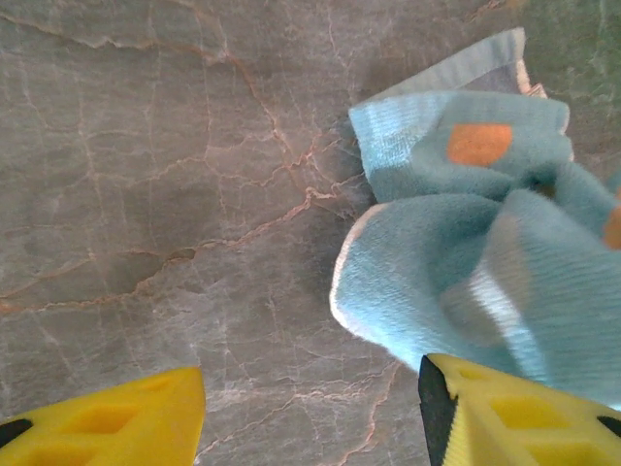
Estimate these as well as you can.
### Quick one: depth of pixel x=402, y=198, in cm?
16.0

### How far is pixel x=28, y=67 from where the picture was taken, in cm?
13.1

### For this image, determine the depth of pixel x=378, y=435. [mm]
185

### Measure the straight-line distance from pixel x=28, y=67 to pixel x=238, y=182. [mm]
82

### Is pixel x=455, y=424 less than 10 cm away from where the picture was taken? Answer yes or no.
yes

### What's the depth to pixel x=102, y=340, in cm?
14.4

